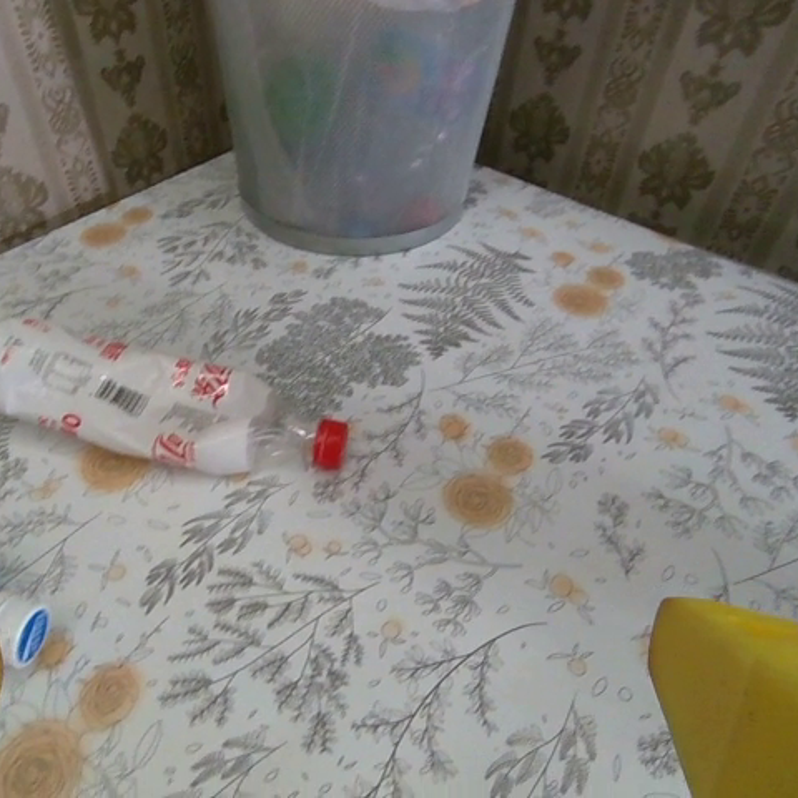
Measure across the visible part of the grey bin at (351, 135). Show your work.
Real size ~ 20.3 cm
Edges: (231, 128), (482, 128)
Apparent size = 482 - 231 = 251 px
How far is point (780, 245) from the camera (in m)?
0.574
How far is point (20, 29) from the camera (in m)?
0.513
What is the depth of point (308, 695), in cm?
30.2
